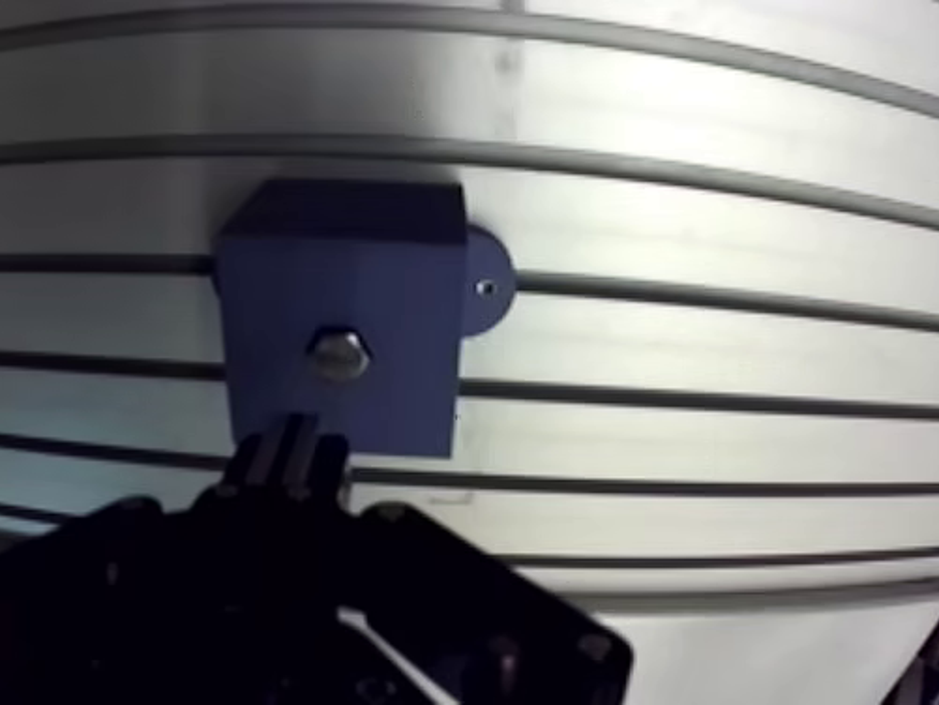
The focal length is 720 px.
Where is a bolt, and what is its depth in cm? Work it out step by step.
Pixel: (336, 351)
Opposite edges: (310, 355), (370, 355)
Span in pixels = 370 - 310 = 60 px
Real span ~ 1.8 cm
Distance = focal length * real span / span in pixels = 720 * 1.8 / 60 = 21.6 cm
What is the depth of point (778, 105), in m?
0.241
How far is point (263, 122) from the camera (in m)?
0.252
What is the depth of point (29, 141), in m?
0.254
